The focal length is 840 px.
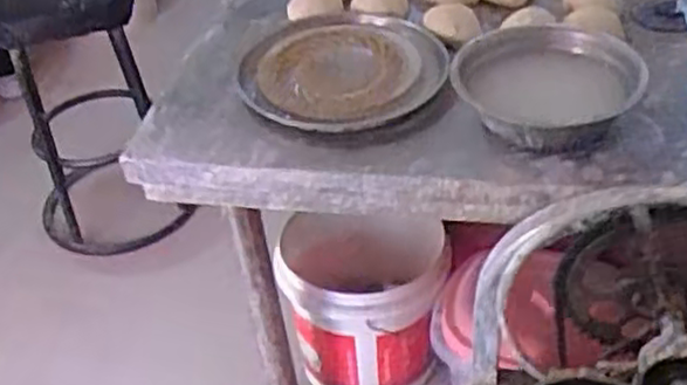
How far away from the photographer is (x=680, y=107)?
0.86 meters

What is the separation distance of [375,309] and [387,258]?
0.621 feet

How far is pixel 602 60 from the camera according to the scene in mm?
892

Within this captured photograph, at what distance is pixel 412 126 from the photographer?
887 millimetres

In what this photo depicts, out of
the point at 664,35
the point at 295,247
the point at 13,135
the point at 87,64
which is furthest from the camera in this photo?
the point at 13,135

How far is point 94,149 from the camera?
5.669ft

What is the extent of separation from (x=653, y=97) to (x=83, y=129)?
120.9 centimetres

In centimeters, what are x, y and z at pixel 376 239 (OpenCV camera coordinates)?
(5.2, 7.4, 132.2)

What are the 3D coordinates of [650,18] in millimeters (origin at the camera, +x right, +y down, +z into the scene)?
(369, -210, 992)

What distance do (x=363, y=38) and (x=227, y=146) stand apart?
23.1cm

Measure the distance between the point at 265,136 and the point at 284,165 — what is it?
4.8 centimetres

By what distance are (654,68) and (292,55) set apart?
0.43 m

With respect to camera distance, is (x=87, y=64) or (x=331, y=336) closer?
(x=331, y=336)

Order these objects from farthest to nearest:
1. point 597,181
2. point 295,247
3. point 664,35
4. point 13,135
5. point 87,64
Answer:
point 13,135 → point 87,64 → point 295,247 → point 664,35 → point 597,181

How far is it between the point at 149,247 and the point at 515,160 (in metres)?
1.18

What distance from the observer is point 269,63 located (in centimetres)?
93.5

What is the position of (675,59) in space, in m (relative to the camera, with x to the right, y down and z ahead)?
(0.386, -0.155, 0.958)

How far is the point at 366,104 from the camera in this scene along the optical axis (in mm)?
908

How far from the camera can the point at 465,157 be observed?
0.84 metres

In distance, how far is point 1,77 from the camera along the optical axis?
2.18m

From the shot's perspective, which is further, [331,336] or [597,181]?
[331,336]

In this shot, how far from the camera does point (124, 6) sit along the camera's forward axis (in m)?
1.60

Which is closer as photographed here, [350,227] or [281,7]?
[281,7]
